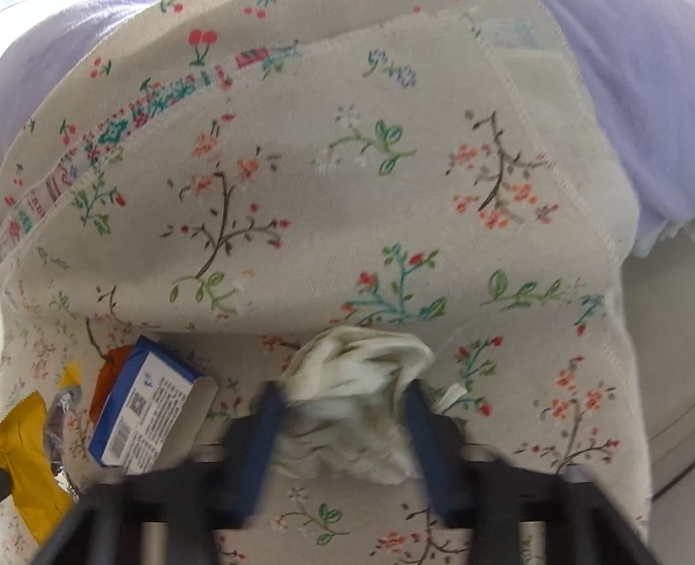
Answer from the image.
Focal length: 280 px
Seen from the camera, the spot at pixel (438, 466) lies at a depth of 0.06 meters.
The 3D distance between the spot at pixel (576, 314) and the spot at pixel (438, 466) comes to 0.14 meters.
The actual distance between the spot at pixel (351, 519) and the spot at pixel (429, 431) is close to 0.09 meters.
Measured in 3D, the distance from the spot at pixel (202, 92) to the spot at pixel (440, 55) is 0.13 meters.
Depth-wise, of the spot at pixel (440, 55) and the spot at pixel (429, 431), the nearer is the spot at pixel (429, 431).
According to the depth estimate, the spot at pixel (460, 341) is 0.14 meters from the camera.
